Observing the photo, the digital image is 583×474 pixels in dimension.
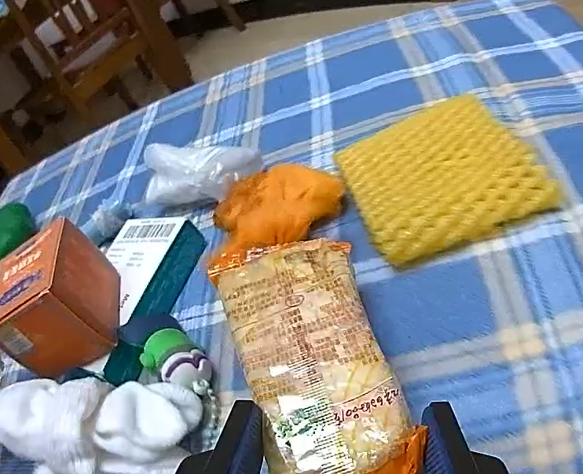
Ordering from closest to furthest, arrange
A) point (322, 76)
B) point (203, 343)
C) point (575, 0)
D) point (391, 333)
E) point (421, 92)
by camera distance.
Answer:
point (391, 333) → point (203, 343) → point (421, 92) → point (322, 76) → point (575, 0)

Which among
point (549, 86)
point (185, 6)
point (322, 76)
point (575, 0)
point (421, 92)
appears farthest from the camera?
point (185, 6)

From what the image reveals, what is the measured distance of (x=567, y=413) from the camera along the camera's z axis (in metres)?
0.122

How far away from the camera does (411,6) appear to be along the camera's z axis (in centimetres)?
173.7

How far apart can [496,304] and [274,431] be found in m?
0.091

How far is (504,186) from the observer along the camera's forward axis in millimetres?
174

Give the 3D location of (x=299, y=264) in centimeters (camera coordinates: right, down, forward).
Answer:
(0.3, 0.9, 15.2)

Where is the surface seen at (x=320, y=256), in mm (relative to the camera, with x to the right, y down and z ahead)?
(9, 6, 154)

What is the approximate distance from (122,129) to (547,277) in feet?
1.234

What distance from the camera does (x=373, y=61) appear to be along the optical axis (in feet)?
1.039

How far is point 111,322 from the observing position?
0.198m

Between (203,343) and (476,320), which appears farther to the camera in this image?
(203,343)

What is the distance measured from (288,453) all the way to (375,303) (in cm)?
8.1

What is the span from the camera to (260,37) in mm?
2080

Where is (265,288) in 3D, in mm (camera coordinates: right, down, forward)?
(-8, 15, 148)

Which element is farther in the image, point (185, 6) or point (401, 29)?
point (185, 6)

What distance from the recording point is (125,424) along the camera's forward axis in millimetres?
157

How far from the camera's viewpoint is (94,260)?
210 mm

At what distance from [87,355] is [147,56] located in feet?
5.066

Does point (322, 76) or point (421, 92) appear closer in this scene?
point (421, 92)

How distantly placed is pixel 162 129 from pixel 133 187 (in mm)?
71

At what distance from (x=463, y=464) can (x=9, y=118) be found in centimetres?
180.7

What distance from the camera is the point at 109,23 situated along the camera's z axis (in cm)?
132.2
